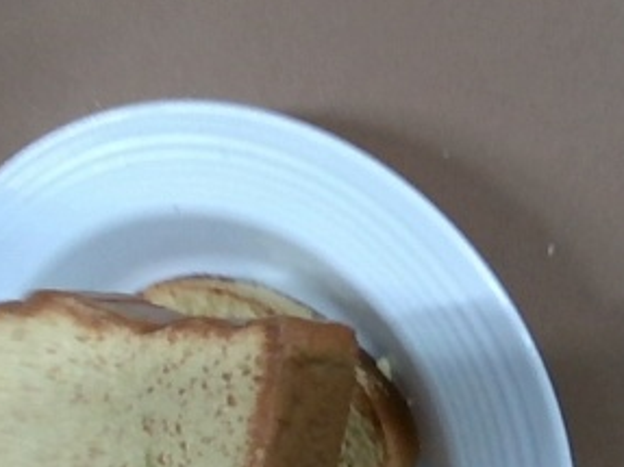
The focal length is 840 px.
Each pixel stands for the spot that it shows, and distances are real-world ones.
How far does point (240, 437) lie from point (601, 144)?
5.10 inches

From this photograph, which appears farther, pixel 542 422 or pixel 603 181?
pixel 603 181

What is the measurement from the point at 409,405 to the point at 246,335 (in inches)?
3.15

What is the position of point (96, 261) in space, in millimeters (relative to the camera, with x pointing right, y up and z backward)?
(-64, -9, -251)

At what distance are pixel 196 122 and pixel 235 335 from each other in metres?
0.091

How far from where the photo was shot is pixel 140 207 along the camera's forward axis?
240 millimetres

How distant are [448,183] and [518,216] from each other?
0.070ft

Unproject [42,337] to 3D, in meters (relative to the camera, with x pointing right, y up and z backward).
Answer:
(-0.059, -0.023, -0.182)

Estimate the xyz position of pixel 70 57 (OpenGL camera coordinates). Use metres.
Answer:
(-0.079, 0.058, -0.278)

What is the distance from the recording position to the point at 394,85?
241 millimetres

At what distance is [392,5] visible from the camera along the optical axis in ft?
0.786

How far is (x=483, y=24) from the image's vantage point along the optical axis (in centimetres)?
23.1

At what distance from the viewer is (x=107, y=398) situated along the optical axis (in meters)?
0.167

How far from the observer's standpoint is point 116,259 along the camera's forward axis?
250 mm

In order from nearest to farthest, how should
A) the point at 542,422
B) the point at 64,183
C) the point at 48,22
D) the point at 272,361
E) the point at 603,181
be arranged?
the point at 272,361 < the point at 542,422 < the point at 603,181 < the point at 64,183 < the point at 48,22

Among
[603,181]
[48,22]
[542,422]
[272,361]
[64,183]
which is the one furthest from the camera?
[48,22]

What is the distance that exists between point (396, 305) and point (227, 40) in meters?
0.101

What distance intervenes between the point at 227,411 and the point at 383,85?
0.406 ft

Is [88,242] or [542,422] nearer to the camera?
[542,422]

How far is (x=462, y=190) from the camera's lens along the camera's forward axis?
9.25 inches

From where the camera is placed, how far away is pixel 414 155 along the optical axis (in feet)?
0.786

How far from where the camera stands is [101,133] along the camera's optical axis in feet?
0.783
